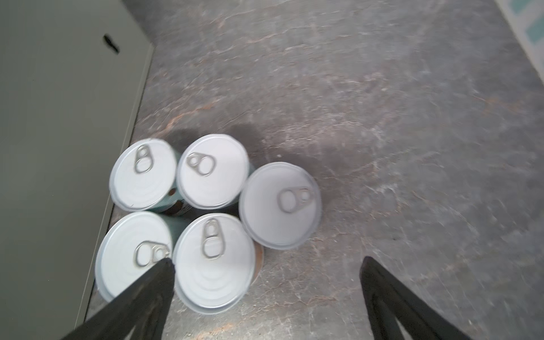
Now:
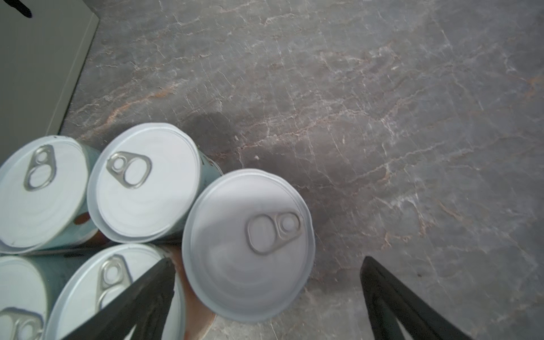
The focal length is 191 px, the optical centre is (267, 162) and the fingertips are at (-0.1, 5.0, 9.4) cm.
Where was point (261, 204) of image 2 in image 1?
[287, 184]
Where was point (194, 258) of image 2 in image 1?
[247, 216]
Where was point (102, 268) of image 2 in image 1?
[205, 225]
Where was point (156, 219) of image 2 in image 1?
[221, 195]
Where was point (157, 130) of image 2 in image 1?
[217, 138]
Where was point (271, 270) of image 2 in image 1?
[294, 221]
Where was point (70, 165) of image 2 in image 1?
[162, 158]
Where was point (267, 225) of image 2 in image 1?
[291, 196]
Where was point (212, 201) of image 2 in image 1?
[256, 183]
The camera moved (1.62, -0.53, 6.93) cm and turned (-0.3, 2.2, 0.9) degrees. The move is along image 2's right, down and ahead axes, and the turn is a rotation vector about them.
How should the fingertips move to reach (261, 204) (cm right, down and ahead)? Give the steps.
In image 1: (287, 184)
Lens distortion: small
Corrected for the turn = (287, 184) rotated by (0.3, -2.2, -0.9) degrees = (280, 183)
Disparity in y = 183 − 204 = -21 px
Pixels from centre = 183 − 162 = 21 px
Depth = (focal length × move down − pixels from centre × move ahead) ÷ disparity = (191 × (-0.53) − 21 × 6.93) ÷ (-21) = (-101.23 − 145.53) ÷ (-21) = -246.76 ÷ (-21) = 11.8 cm
Right of the camera = (x − centre x) × depth ÷ focal length = (261 − 267) × 11.8 ÷ 191 = -0.4 cm
Down from the camera = (y − centre y) × depth ÷ focal length = (204 − 162) × 11.8 ÷ 191 = 2.6 cm
From the fingertips = (right, down, depth) − fingertips = (-0.4, 2.6, 11.8) − (-0.1, 5.0, 9.4) = (-0.3, -2.4, 2.4) cm
Between the fingers? no
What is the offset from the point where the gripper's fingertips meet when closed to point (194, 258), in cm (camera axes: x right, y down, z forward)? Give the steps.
In image 1: (247, 216)
Lens distortion: small
Corrected for the turn = (247, 216) rotated by (0.3, -2.2, -0.9) degrees = (240, 216)
Disparity in x = 240 − 194 = 46 px
Pixels from centre = 240 − 267 = -27 px
Depth = (focal length × move right − pixels from centre × move ahead) ÷ disparity = (191 × 1.62 − (-27) × 6.93) ÷ 46 = (309.42 − (-187.11)) ÷ 46 = 496.53 ÷ 46 = 10.8 cm
Right of the camera ≈ -4.1 cm
Down from the camera ≈ 5.1 cm
From the fingertips = (right, down, depth) − fingertips = (-4.1, 5.1, 10.8) − (-0.1, 5.0, 9.4) = (-4.0, 0.1, 1.4) cm
Between the fingers? maybe
